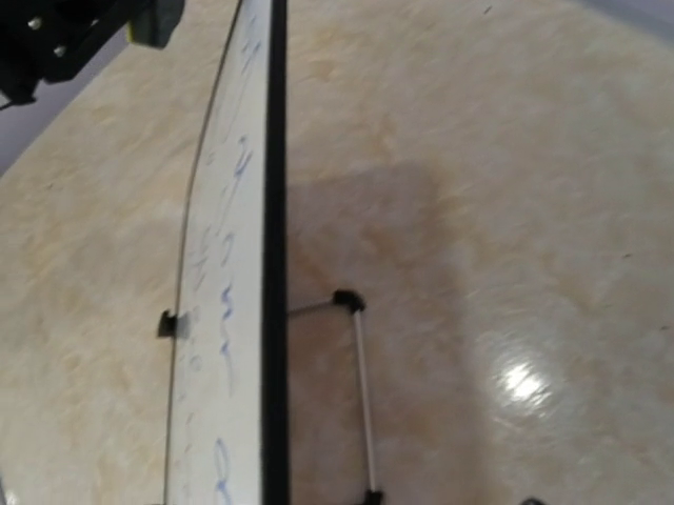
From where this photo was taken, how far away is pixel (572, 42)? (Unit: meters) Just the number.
0.404
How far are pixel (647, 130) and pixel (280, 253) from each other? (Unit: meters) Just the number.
0.331
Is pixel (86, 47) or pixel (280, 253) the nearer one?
pixel (280, 253)
